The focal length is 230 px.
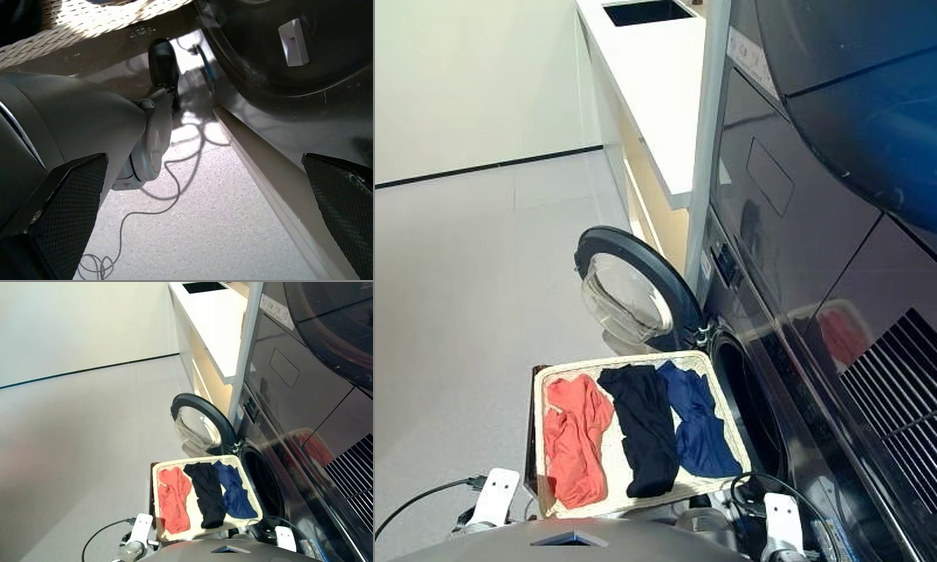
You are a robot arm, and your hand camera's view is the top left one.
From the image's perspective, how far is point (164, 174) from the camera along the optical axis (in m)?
0.572

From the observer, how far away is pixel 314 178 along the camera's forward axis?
0.319 feet

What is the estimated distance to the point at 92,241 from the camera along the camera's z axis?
24.11 inches

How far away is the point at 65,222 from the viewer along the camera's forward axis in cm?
7.1

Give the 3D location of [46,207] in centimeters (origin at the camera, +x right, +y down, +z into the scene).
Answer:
(-3.9, 1.9, 6.4)

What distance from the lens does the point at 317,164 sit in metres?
0.094

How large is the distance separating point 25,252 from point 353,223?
0.325 ft

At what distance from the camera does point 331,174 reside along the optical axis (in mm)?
85

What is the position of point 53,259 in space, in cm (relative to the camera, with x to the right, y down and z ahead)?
(-3.7, 3.4, 6.4)

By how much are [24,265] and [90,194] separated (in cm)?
3.3

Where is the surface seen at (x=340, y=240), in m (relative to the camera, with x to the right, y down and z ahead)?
(0.058, 0.038, 0.084)

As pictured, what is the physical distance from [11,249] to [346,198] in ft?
0.333

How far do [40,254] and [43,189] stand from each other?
20 millimetres

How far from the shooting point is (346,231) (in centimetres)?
8.1

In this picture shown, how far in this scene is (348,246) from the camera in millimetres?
80

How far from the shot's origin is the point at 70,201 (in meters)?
0.075
